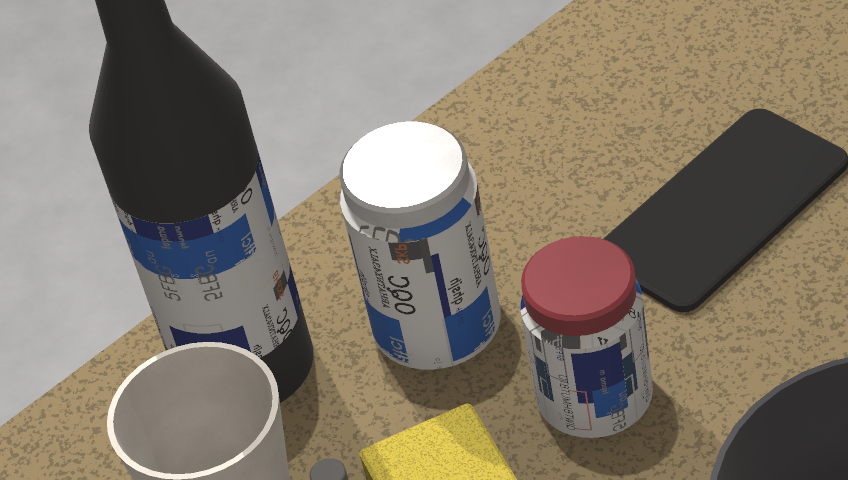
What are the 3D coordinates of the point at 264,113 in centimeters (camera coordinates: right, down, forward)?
(-17.0, -13.5, 235.6)

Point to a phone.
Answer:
(725, 207)

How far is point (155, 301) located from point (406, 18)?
1336 millimetres

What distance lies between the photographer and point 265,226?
43.44 inches

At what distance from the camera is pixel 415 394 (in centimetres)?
116.7

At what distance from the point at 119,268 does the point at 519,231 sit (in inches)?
41.60

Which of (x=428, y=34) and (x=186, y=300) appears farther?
(x=428, y=34)

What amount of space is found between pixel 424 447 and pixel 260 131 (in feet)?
4.136

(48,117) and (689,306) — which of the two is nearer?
(689,306)

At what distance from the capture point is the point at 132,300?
219.6 centimetres

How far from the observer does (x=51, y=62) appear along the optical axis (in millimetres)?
2465

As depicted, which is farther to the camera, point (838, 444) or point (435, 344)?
point (435, 344)

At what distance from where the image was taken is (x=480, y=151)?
1.284 metres

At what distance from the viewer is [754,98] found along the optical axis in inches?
50.44

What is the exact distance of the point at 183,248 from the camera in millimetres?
1079

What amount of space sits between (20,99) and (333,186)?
1218mm

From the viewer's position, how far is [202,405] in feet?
3.562

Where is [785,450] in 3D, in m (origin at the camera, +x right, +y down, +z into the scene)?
(0.170, 0.099, 1.044)
